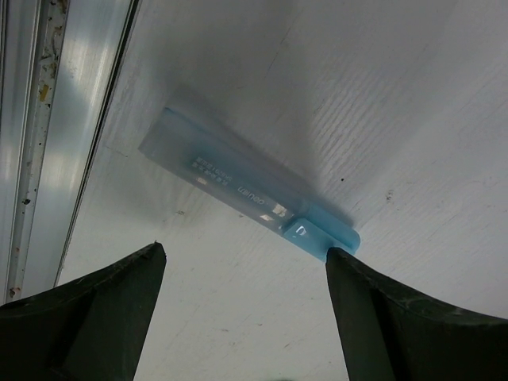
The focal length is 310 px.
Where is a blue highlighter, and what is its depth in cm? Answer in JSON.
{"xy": [193, 147], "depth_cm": 12.4}
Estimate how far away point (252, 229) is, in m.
0.18
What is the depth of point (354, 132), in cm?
13.6
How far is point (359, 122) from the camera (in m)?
0.13
